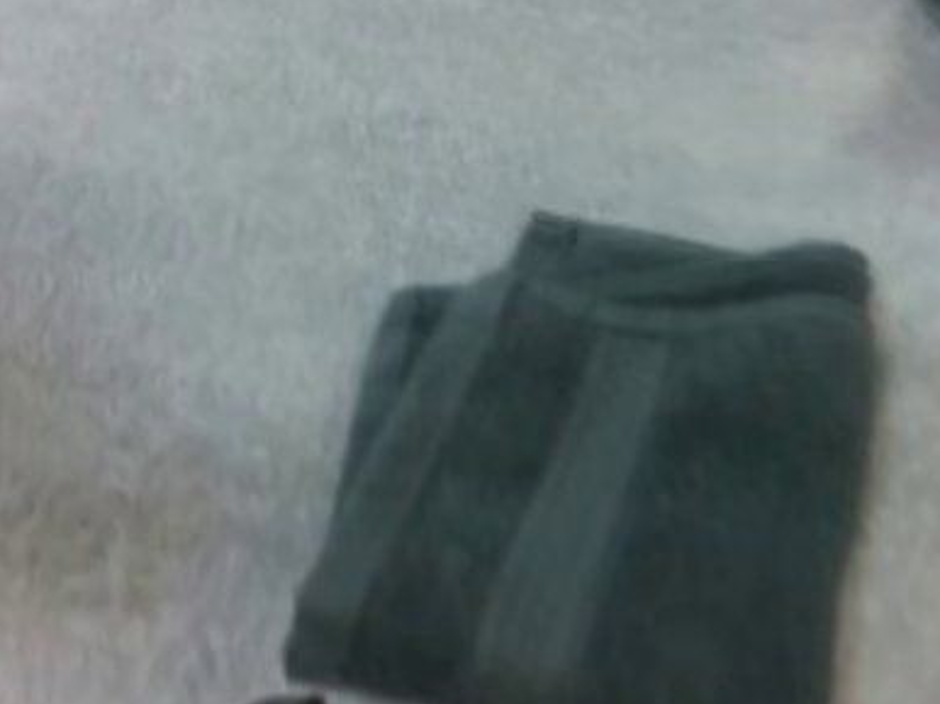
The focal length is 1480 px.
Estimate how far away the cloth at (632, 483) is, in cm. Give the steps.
Physical size ≈ 15.4 cm
Edge pixels: (348, 441), (856, 517)
Apparent size = √((856 - 348)² + (517 - 441)²) = 514 px
Depth = focal length × physical size / apparent size = 1480 × 15.4 / 514 = 44.3 cm
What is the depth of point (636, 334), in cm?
45.2
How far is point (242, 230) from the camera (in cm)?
48.1
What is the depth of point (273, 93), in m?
0.50
